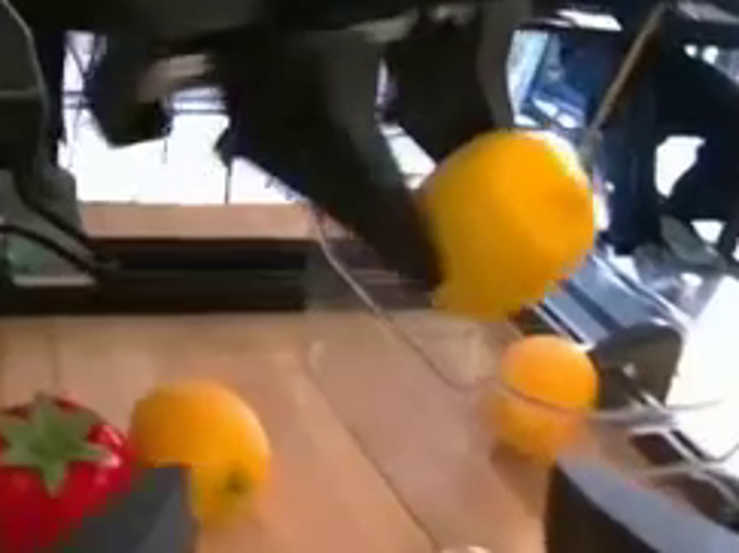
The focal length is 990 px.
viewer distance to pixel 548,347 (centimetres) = 54.1
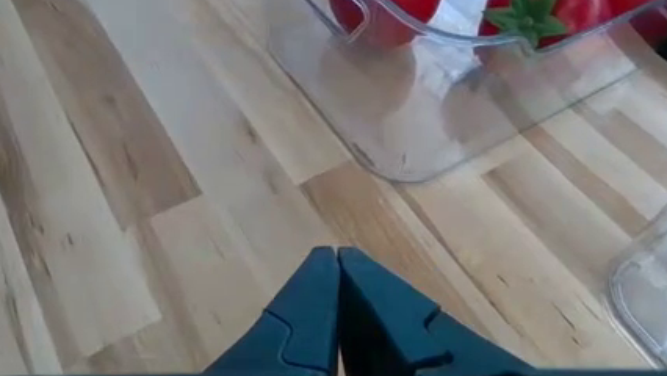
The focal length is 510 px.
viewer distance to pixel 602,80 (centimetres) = 34.0
